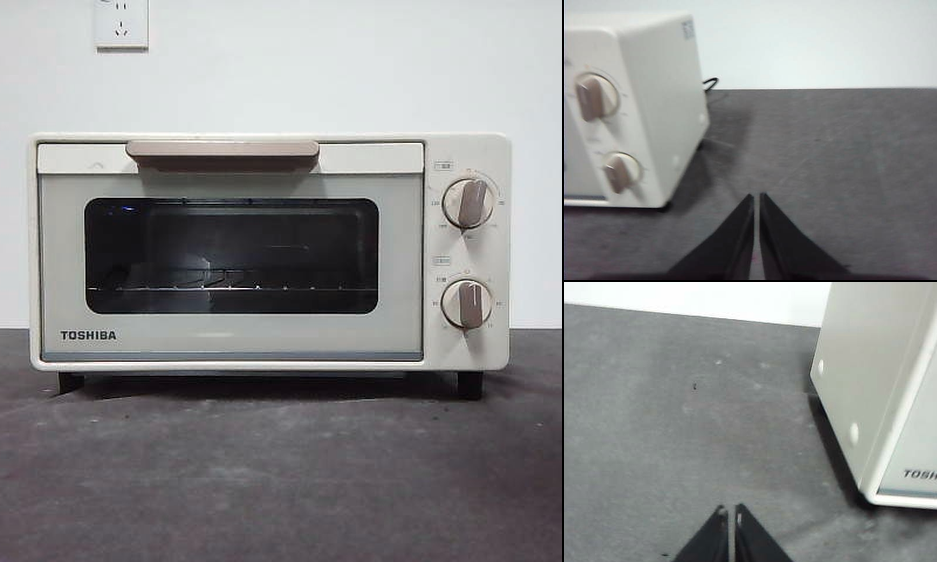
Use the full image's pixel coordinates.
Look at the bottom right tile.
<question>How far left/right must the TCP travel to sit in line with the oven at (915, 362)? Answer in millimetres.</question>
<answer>right 103</answer>
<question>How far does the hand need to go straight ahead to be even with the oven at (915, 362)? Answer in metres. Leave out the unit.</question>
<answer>0.115</answer>
